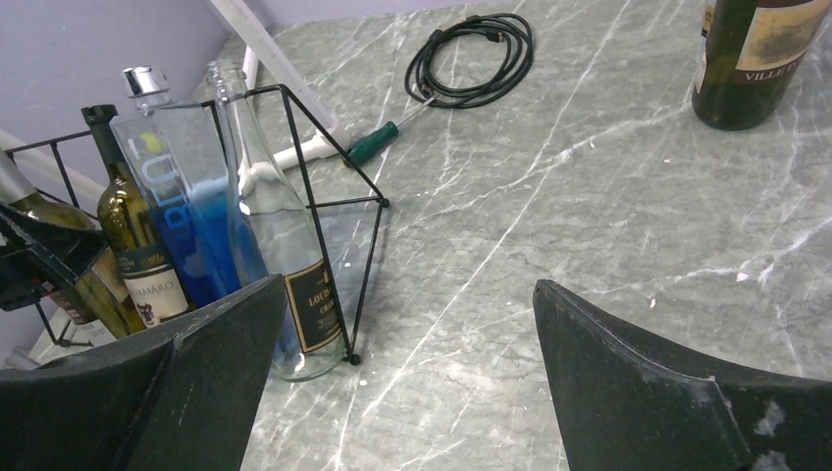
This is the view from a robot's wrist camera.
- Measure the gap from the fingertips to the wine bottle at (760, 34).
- Around 360 mm to the wine bottle at (760, 34).
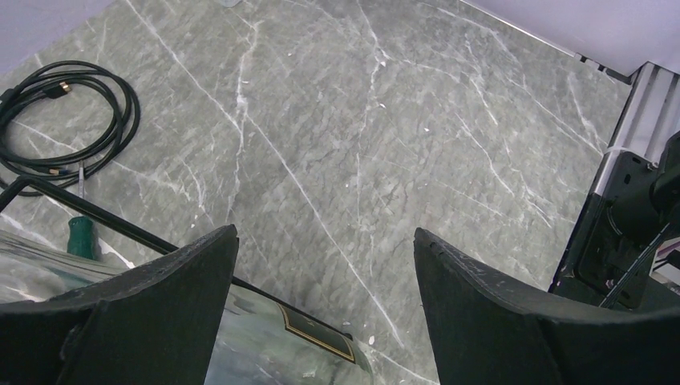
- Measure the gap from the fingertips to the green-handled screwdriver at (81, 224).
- Around 331 mm to the green-handled screwdriver at (81, 224).
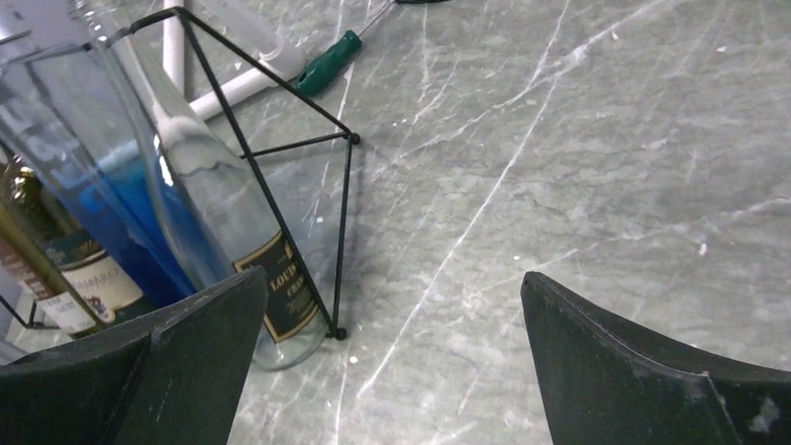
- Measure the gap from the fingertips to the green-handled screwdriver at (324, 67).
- Around 375 mm to the green-handled screwdriver at (324, 67).
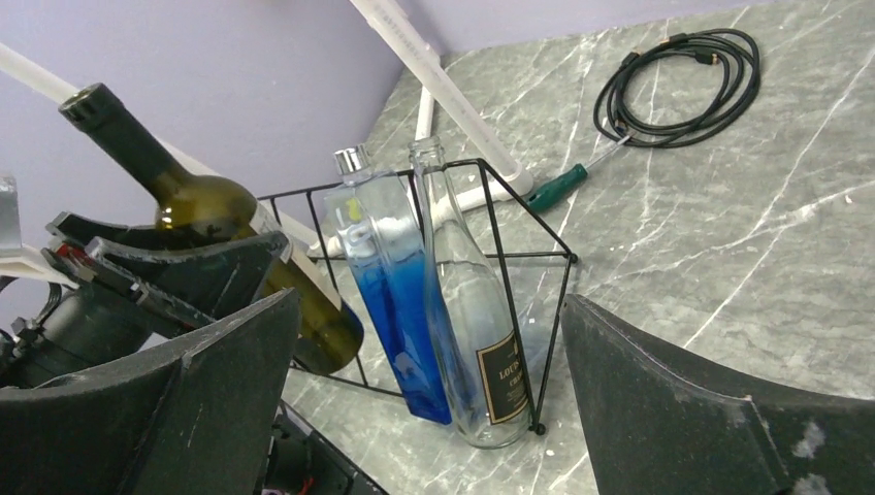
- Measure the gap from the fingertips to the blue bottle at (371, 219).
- Around 299 mm to the blue bottle at (371, 219).
